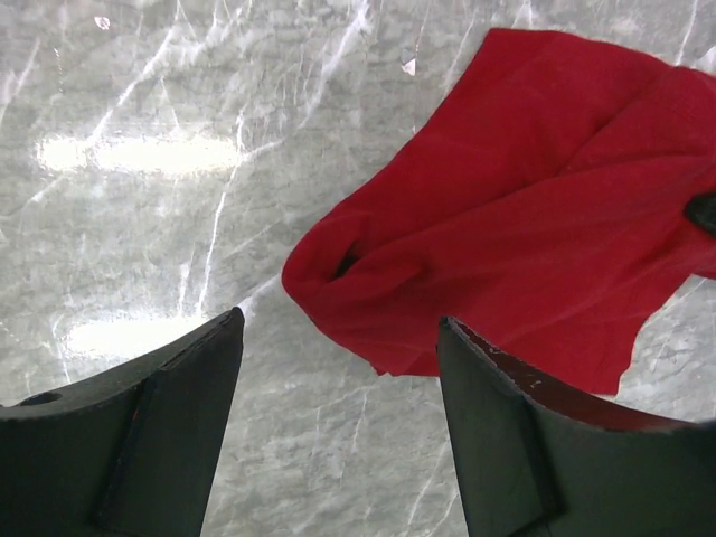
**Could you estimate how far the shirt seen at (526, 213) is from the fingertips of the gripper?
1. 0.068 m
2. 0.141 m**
2. 0.141 m

